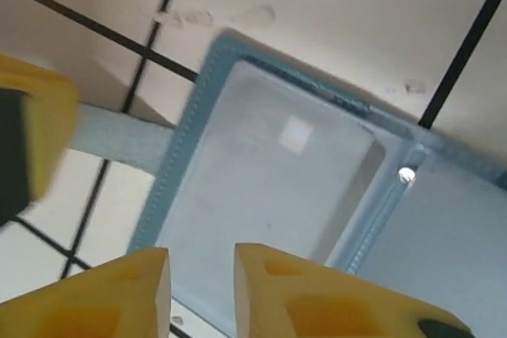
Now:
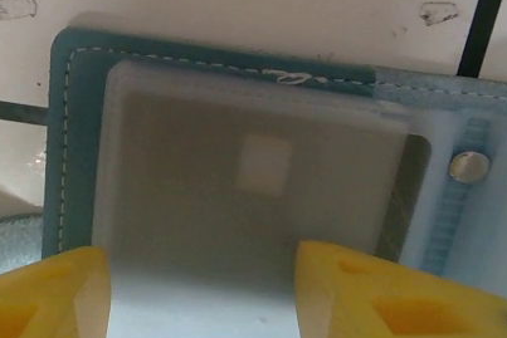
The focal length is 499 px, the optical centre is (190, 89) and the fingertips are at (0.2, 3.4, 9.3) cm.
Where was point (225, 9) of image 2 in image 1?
[303, 50]
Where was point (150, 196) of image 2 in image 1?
[232, 133]
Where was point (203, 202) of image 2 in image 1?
[257, 145]
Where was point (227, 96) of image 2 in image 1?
[287, 91]
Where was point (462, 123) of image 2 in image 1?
[409, 149]
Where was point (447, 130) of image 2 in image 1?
[397, 148]
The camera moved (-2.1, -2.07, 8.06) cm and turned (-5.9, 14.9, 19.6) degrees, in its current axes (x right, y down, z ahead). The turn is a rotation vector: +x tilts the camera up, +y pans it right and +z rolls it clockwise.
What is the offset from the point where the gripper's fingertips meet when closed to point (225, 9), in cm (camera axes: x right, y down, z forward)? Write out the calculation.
Same point in image 1: (303, 50)
Lens distortion: small
Corrected for the turn = (303, 50) rotated by (5.9, -14.9, -19.6) degrees = (146, -14)
Shift in x = 146 - 225 = -79 px
Pixels from centre = 146 - 190 = -44 px
Depth = (focal length * move right - pixels from centre * move ahead) / shift = (499 * (-2.1) - (-44) * 8.06) / (-79) = (-1047.9 - (-354.64)) / (-79) = -693.26 / (-79) = 8.8 cm
Right of the camera = (x - centre x) * depth / focal length = (225 - 190) * 8.8 / 499 = 0.6 cm
Down from the camera = (y - centre y) * depth / focal length = (9 - 89) * 8.8 / 499 = -1.4 cm
Offset = (right, down, depth) - fingertips = (0.6, -1.4, 8.8) - (0.2, 3.4, 9.3) = (0.4, -4.8, -0.5) cm
Would the fingertips close on that exact spot? no
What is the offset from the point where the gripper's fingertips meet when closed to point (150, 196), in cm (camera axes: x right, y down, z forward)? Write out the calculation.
Same point in image 1: (232, 133)
Lens distortion: small
Corrected for the turn = (232, 133) rotated by (5.9, -14.9, -19.6) degrees = (107, 88)
Shift in y = 88 - 196 = -108 px
Pixels from centre = 88 - 89 = -1 px
Depth = (focal length * move down - pixels from centre * move ahead) / shift = (499 * (-2.07) - (-1) * 8.06) / (-108) = (-1032.93 - (-8.06)) / (-108) = -1024.87 / (-108) = 9.5 cm
Right of the camera = (x - centre x) * depth / focal length = (150 - 190) * 9.5 / 499 = -0.8 cm
Down from the camera = (y - centre y) * depth / focal length = (196 - 89) * 9.5 / 499 = 2.0 cm
Offset = (right, down, depth) - fingertips = (-0.8, 2.0, 9.5) - (0.2, 3.4, 9.3) = (-1.0, -1.4, 0.2) cm
Would the fingertips close on that exact spot? maybe
